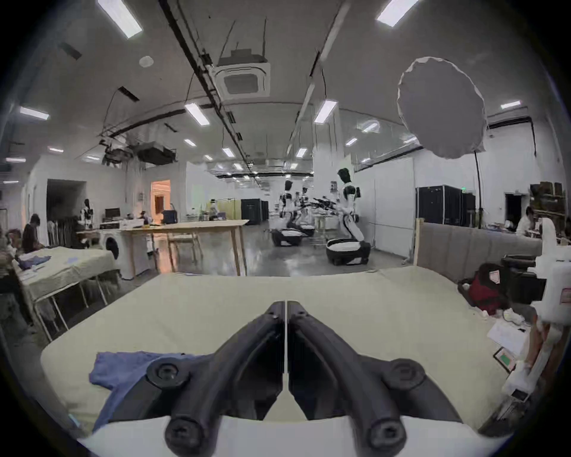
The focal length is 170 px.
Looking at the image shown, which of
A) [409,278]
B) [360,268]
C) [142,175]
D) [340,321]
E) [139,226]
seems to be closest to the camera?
[340,321]

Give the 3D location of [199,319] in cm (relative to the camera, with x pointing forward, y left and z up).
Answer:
(58.1, 36.1, -37.7)

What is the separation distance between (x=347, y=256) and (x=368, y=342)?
2108 mm

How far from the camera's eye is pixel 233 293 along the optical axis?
0.841 meters

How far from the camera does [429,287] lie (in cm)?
71.1

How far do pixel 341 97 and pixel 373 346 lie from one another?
6.795m

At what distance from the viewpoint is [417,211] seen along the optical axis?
362.0cm

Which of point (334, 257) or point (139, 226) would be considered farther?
point (334, 257)

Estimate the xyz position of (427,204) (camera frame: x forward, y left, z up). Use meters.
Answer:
(3.263, -3.553, 0.612)

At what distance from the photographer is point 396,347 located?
386 mm

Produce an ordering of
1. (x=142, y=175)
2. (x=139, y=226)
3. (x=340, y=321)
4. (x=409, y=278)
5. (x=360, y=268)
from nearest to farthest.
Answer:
(x=340, y=321) < (x=409, y=278) < (x=139, y=226) < (x=360, y=268) < (x=142, y=175)

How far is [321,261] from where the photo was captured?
2.815 metres

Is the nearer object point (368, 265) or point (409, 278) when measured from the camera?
point (409, 278)

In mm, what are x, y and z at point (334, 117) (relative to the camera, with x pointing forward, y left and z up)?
(5439, -1856, 4290)

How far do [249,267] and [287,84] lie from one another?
212.57 inches

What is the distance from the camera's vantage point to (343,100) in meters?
4.791

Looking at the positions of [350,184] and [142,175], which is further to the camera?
[142,175]

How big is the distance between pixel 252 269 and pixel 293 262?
72.3 centimetres

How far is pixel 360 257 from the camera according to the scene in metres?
2.446

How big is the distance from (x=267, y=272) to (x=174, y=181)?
617.4 cm

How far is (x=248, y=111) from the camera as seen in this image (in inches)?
222.83

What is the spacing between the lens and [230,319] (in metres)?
0.611

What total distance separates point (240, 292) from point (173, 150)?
7492 mm
